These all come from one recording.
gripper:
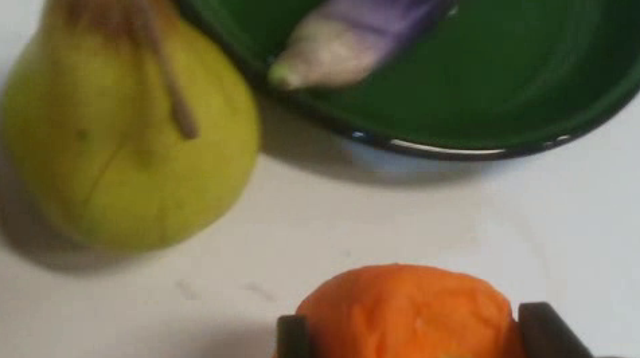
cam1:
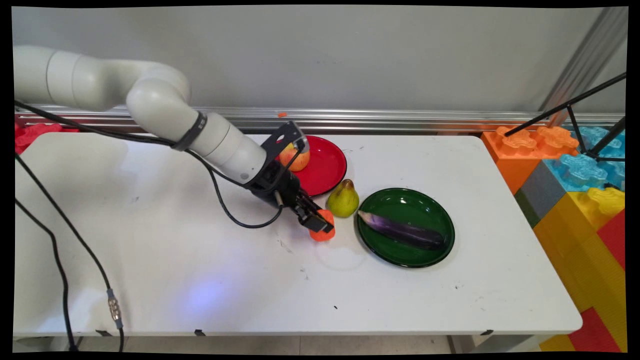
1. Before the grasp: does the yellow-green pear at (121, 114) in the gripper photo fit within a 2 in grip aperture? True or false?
False
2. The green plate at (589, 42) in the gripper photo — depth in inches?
13.0 in
